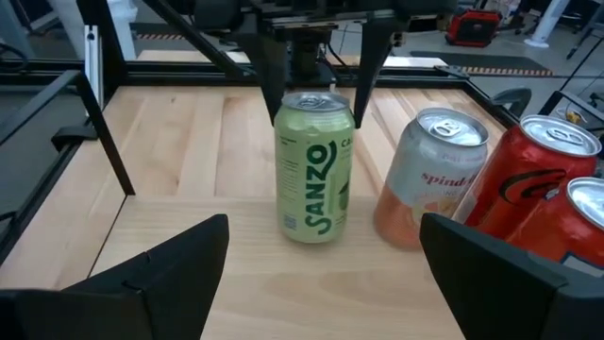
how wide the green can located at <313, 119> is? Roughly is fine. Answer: 6 centimetres.
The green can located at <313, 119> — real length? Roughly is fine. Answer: 13 centimetres.
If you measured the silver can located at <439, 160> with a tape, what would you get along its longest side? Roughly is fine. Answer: 14 centimetres.
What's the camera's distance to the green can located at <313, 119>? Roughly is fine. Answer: 23 centimetres.
